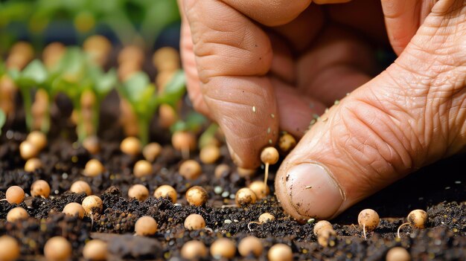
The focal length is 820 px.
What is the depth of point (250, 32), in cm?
27.7
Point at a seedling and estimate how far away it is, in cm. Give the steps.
Location: (415, 220)
Edges: (397, 230), (426, 213)
Apparent size = √((426 − 397)² + (230 − 213)²) = 34 px
Real size ≈ 1.1 cm
Distance = focal length × real size / apparent size = 820 × 1.1 / 34 = 26.5 cm
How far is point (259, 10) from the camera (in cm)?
27.0
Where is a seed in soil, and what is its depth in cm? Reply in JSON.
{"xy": [368, 220], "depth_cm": 25.8}
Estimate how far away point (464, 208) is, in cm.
26.8
